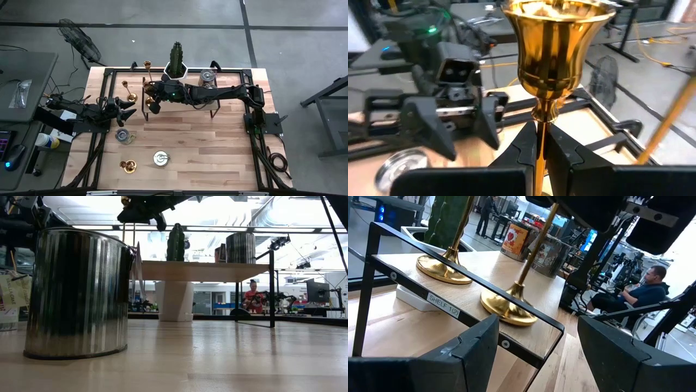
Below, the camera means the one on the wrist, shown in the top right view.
(1) I'm trying to figure out if the spot at (466, 75) or the tall gold candle stick holder at (552, 38) is closer to the camera. Which?
Solution: The tall gold candle stick holder at (552, 38)
(2) How far off is the spot at (352, 81) from whoever took this picture? Roughly is fine.
Solution: 224 cm
(3) What's the length of the vector from the spot at (626, 63) to the tall gold candle stick holder at (552, 38)? Roughly is fine.
Solution: 311 cm
(4) Answer this for the image: the spot at (673, 72) closer to the camera than the spot at (448, 27)? Reply YES or NO.
Solution: NO
(5) What distance separates the spot at (648, 85) from the camera? Roughly is fine.
Solution: 221 cm
(6) If you measured straight from the spot at (448, 27) to the spot at (648, 85) with a ruler, what would you get? Roughly is fine.
Solution: 256 cm
